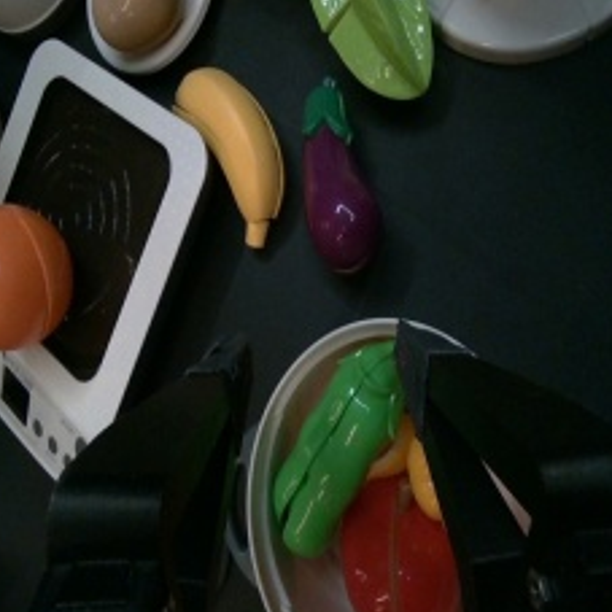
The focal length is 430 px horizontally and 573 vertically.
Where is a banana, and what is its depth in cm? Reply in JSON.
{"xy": [227, 144], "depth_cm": 23.9}
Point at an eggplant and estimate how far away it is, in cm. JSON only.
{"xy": [335, 203], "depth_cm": 20.5}
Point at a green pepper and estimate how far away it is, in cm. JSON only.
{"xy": [376, 14], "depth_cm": 21.0}
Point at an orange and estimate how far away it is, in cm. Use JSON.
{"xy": [6, 273], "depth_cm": 21.3}
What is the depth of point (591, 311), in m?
0.196
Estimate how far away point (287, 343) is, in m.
0.243
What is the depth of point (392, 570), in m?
0.190
